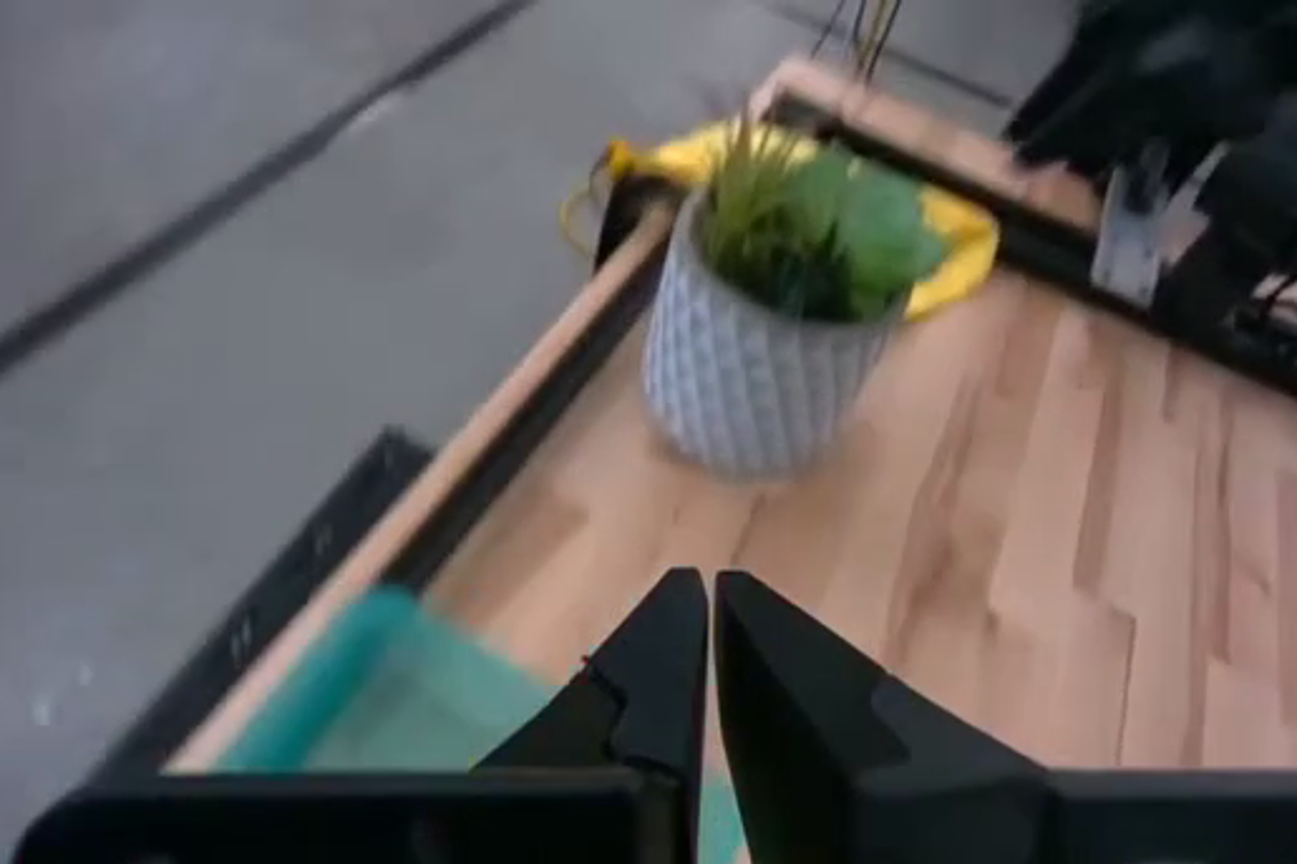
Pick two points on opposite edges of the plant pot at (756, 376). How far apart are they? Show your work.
True span: about 12.2 cm
Edge pixels: (654, 304), (850, 408)
Span in pixels = sqrt((850 - 654)^2 + (408 - 304)^2) = 222 px
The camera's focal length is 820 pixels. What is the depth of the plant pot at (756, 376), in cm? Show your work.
Depth = focal length * true span / span in pixels = 820 * 12.2 / 222 = 45.1 cm
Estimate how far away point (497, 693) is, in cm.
38.8
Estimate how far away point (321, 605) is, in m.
0.394
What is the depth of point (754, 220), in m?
0.393
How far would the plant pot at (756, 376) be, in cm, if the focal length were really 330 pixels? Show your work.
Depth = focal length * true span / span in pixels = 330 * 12.2 / 222 = 18.1 cm
